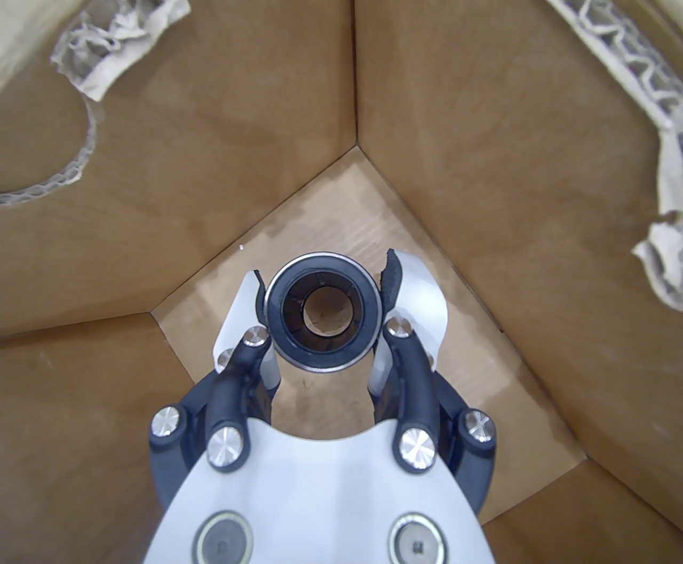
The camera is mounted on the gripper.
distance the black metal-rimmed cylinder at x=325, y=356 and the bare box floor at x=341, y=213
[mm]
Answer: approx. 118 millimetres
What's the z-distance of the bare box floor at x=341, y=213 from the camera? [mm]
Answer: approx. 188 millimetres
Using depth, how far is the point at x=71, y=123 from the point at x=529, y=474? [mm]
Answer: approx. 304 millimetres
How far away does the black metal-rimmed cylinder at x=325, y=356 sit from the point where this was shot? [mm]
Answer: approx. 99 millimetres
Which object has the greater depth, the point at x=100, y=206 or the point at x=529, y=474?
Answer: the point at x=529, y=474
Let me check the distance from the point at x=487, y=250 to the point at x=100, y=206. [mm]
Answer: approx. 167 millimetres
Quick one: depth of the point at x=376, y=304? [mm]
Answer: approx. 96 millimetres
